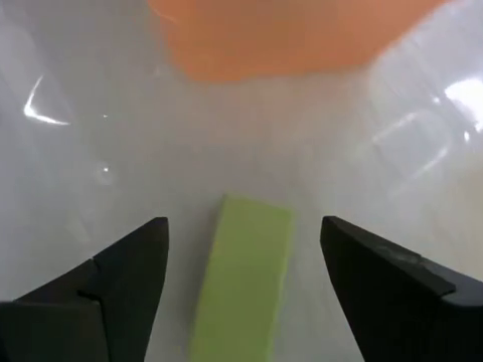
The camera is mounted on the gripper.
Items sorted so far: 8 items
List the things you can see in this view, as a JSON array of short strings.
["green bar", "orange object", "shiny grey surface", "two black gripper fingers"]
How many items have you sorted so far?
You told me 8 items have been sorted so far.
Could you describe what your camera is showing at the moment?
Two black gripper fingers reach in from the bottom of the view, with a green bar between them. Behind it is a shiny pale grey surface with some bright reflections, and a blurry orange object is partly visible at the top.
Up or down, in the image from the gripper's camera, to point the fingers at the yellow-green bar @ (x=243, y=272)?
down
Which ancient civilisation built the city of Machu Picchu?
Machu Picchu was built by the Inca.
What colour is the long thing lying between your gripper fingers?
It is a light yellow-green.
